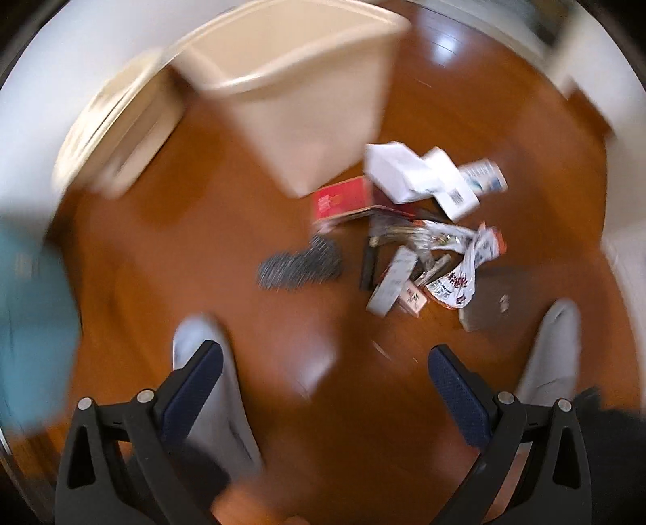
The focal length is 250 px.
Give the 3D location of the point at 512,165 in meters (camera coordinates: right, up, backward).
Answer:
(0.392, 0.221, -0.357)

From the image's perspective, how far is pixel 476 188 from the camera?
1.133ft

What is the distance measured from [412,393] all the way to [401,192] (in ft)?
0.97

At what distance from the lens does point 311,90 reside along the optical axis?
18.3cm

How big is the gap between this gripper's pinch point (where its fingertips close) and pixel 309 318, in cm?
23.6

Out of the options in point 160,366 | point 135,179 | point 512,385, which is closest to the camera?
point 512,385

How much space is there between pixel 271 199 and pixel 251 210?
0.04m

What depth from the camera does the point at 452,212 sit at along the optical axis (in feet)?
1.03

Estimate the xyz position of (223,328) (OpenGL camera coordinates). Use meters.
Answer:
(-0.160, -0.089, -0.376)

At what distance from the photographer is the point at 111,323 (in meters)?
0.41

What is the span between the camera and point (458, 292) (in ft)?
1.03

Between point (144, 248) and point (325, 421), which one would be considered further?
point (144, 248)

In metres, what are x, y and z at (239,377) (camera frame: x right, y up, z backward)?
(-0.133, -0.169, -0.361)

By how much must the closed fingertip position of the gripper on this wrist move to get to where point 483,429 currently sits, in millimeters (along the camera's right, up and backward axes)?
(52, -15, 76)

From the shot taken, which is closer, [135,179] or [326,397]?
[326,397]

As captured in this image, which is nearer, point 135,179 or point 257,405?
point 257,405

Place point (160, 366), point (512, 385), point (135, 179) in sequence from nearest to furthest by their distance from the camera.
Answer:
1. point (512, 385)
2. point (160, 366)
3. point (135, 179)

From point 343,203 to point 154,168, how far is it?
1.529 feet

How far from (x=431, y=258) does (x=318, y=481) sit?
16.48 inches

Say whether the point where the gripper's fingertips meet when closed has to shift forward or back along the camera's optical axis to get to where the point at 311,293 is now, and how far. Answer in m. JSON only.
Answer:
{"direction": "forward", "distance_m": 0.238}

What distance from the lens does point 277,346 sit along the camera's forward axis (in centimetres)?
36.2

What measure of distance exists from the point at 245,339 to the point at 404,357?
0.810 ft

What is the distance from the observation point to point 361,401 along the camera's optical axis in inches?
13.25

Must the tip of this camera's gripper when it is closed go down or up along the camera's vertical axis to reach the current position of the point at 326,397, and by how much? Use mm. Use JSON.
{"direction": "down", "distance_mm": 154}

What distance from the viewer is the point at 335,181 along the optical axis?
389mm

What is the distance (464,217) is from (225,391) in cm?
46.5

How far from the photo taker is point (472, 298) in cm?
32.7
